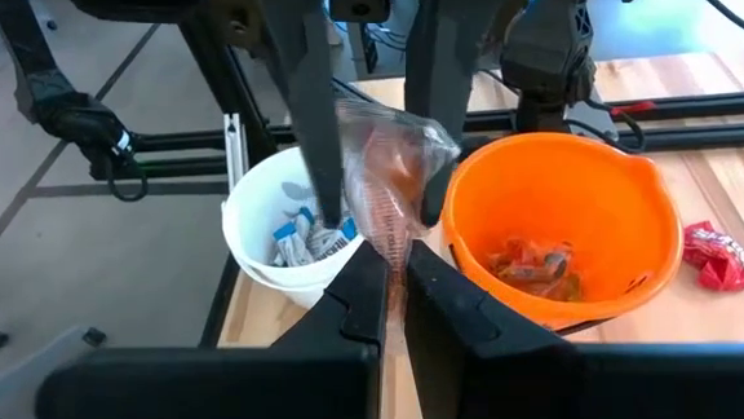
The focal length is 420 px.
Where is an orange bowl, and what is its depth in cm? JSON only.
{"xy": [552, 232], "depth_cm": 41.0}
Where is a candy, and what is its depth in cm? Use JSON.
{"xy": [384, 173], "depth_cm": 9.9}
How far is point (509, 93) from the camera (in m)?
0.60
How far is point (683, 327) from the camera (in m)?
0.37
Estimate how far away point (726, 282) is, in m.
0.37
